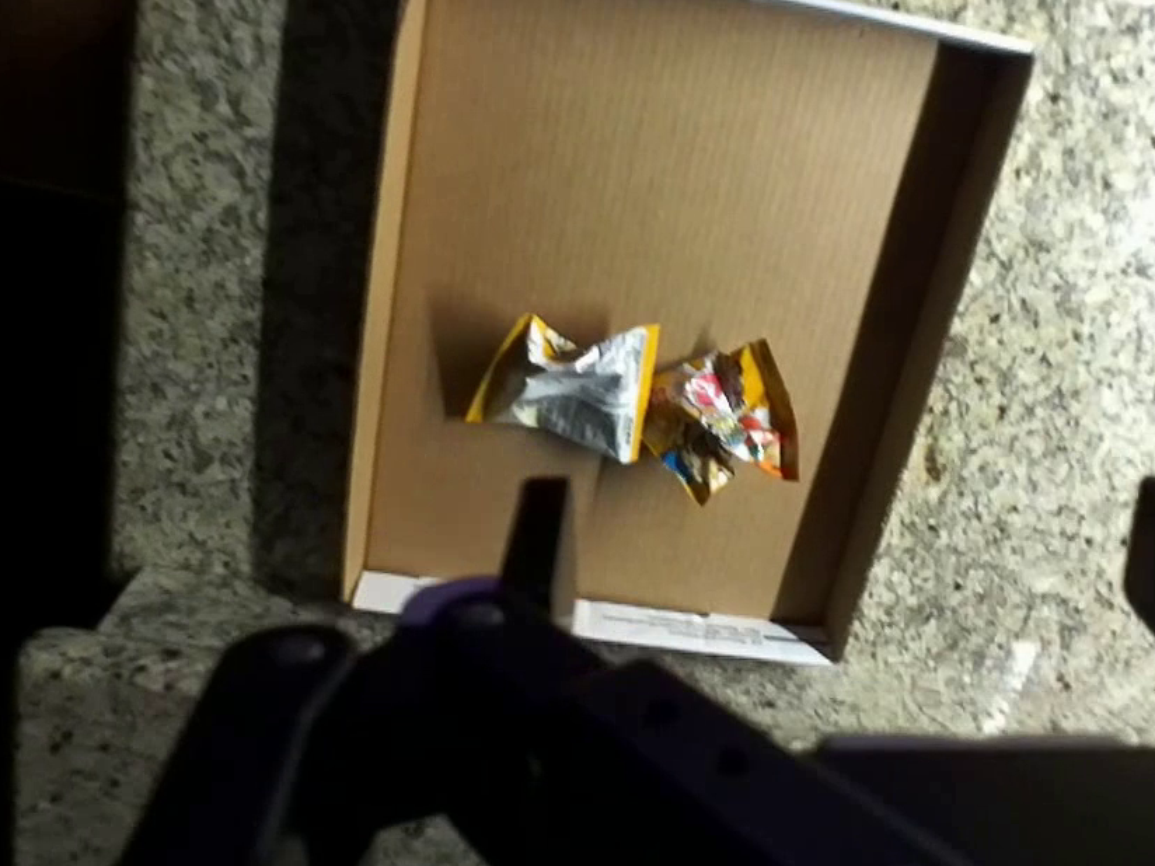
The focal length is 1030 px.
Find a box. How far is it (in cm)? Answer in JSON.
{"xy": [694, 147], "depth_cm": 58.0}
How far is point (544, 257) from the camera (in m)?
0.596
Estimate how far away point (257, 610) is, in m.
0.645
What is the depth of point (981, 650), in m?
0.724
